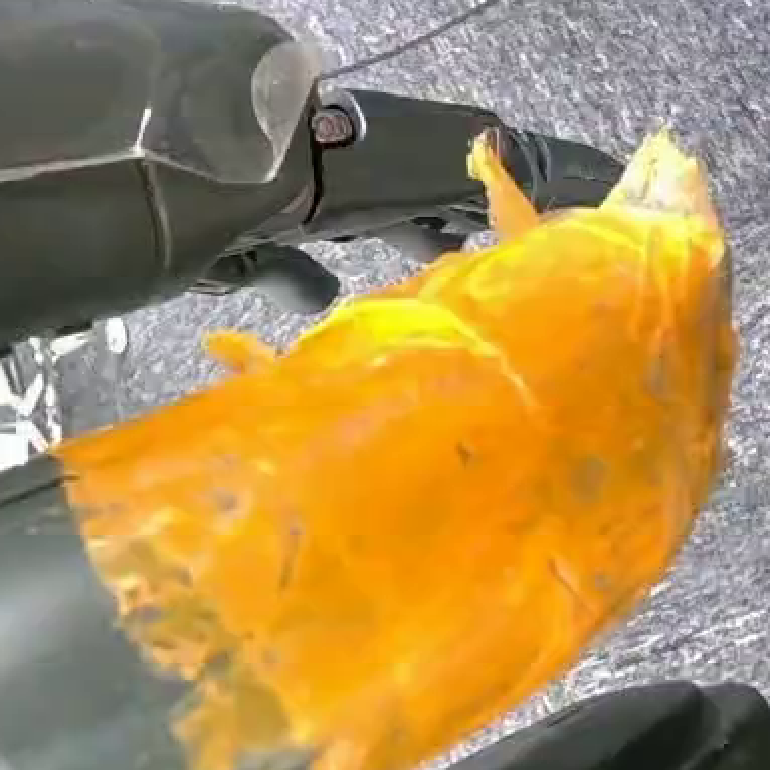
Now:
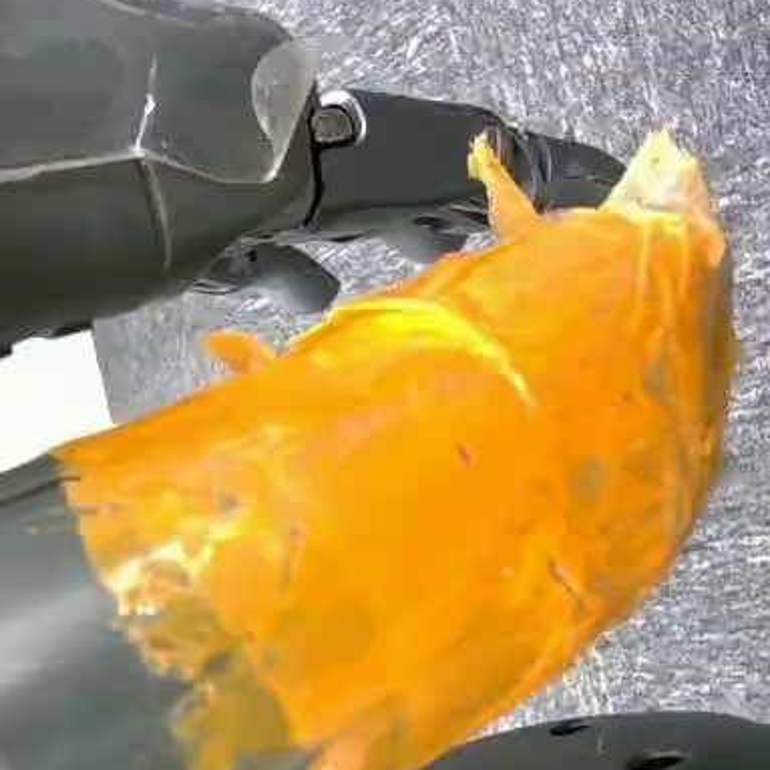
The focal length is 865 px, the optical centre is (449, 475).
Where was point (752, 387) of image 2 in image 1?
hidden
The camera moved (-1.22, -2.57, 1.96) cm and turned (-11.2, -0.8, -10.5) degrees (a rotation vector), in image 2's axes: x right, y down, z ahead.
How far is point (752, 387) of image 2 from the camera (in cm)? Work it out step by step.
Same point in image 1: hidden, so can't triangulate
Depth by eye ≈ 59.2 cm
